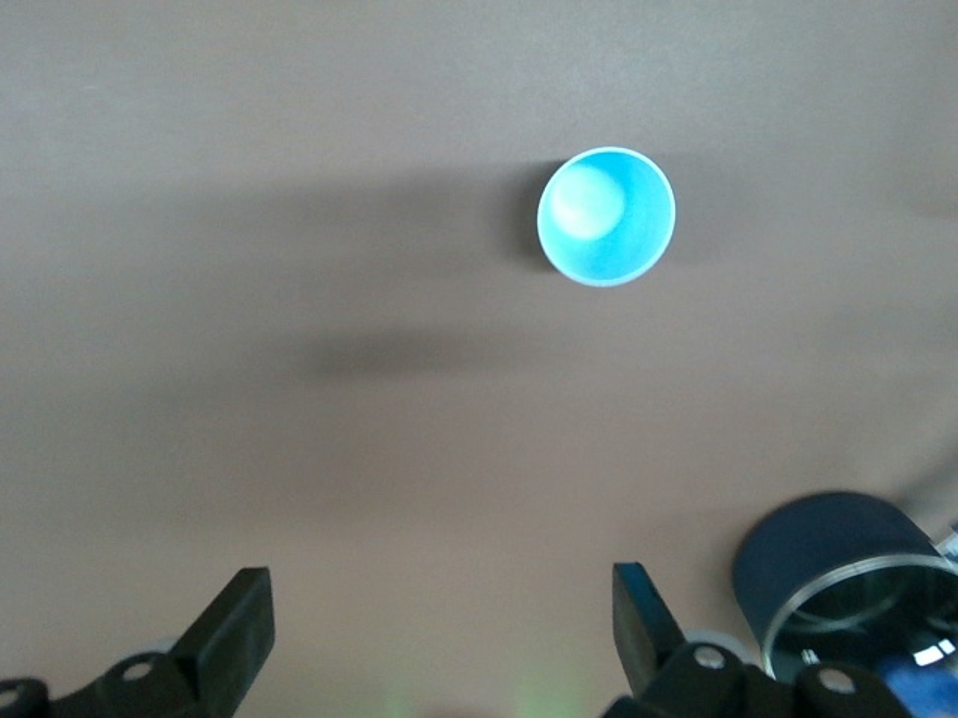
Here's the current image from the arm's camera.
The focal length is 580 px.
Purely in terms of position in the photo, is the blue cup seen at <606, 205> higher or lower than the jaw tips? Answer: higher
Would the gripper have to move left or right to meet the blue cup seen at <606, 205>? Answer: right
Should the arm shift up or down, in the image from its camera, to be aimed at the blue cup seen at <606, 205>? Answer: up
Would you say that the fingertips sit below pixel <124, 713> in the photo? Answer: no
